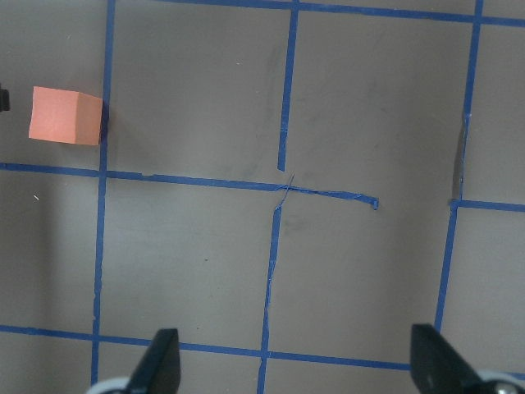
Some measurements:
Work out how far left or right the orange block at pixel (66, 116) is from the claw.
Left: 25.3 cm.

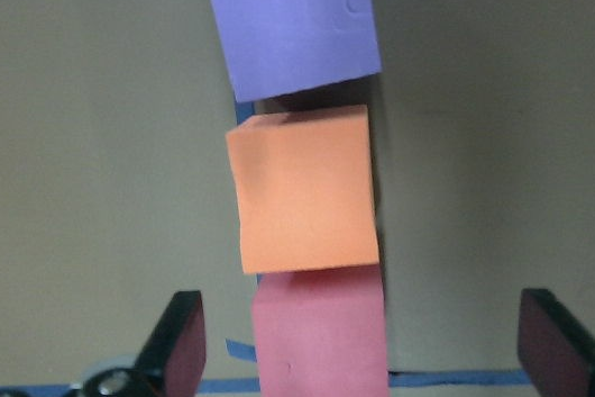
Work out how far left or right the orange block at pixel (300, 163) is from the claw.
Left: 2.2 cm.

